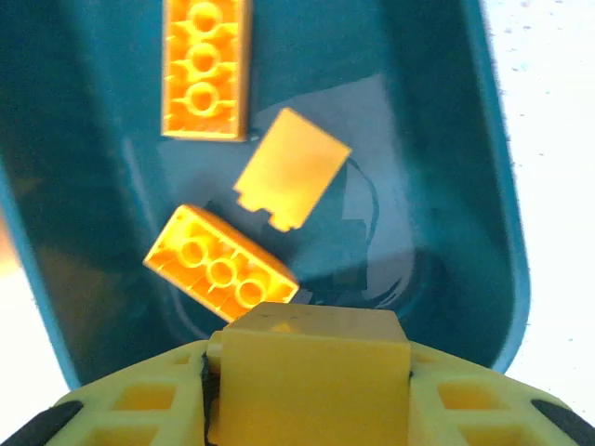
Looking at the yellow brick seen at (307, 367) and the point at (38, 242), the camera sits closer to the yellow brick seen at (307, 367).
From the viewpoint of this photo, the point at (329, 245) is 18.1 centimeters away.
From the camera's viewpoint, the farther of the point at (125, 128) and the point at (347, 370) is the point at (125, 128).
Relative to the camera, the point at (522, 95) sits at a depth of 17.1 centimeters.
